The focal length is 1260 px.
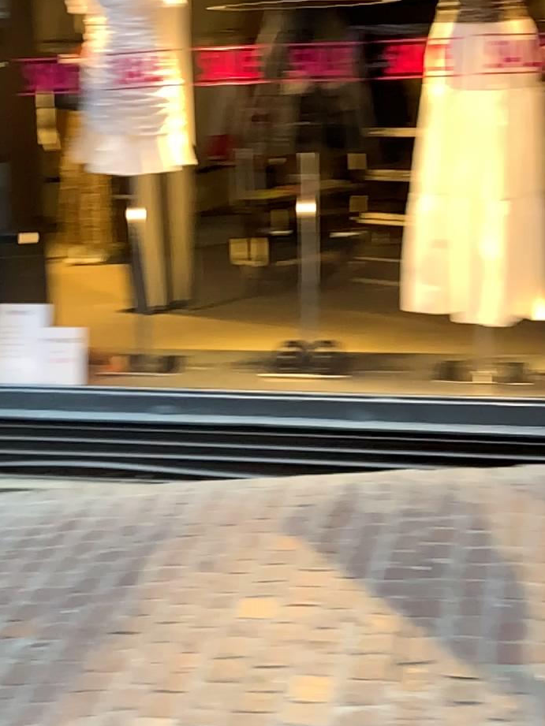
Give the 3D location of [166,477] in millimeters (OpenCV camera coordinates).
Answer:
(-365, 389, 4423)

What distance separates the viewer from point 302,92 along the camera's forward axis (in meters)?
4.33

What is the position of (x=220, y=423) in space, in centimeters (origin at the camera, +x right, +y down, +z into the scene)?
(-18, 21, 438)

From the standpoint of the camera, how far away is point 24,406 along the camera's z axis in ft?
14.7

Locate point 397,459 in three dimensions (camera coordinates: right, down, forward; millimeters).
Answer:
(413, 314, 4289)

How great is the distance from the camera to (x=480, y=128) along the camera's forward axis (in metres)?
4.26

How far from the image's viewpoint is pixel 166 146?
178 inches

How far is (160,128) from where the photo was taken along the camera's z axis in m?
4.48

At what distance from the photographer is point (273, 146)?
4.43m

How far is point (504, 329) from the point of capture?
14.7ft

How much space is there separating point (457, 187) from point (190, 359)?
1.13 m

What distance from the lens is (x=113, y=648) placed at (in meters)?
3.13

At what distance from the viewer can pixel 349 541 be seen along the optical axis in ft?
11.8
